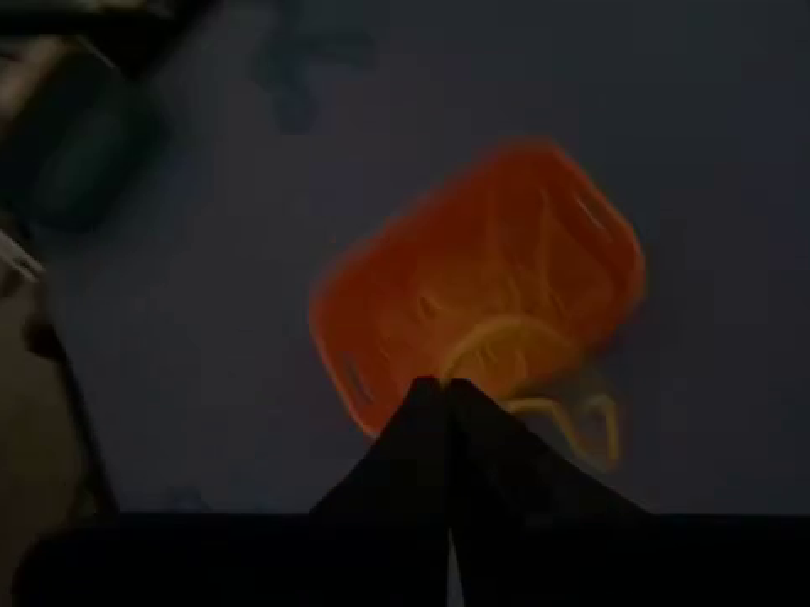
The longest side of the orange basket is approximately 0.157 metres.
From the lens, the orange basket is about 0.303 metres away.
For the orange basket, the width is 0.109 metres.
